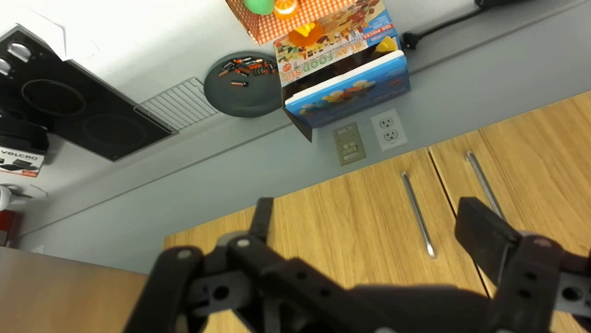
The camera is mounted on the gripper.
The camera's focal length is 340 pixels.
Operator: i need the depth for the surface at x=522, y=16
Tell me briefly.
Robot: Approximately 0.835 m.
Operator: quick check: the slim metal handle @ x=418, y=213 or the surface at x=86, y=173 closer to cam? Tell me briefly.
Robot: That's the slim metal handle @ x=418, y=213.
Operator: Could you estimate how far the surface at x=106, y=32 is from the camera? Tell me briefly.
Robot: Roughly 0.794 m.
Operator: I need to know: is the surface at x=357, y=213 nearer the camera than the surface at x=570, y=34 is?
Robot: Yes.
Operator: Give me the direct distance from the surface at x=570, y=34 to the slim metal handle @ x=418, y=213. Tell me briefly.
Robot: Close to 0.706 m.
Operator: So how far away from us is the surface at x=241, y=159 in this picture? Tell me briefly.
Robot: It's 1.092 m away.
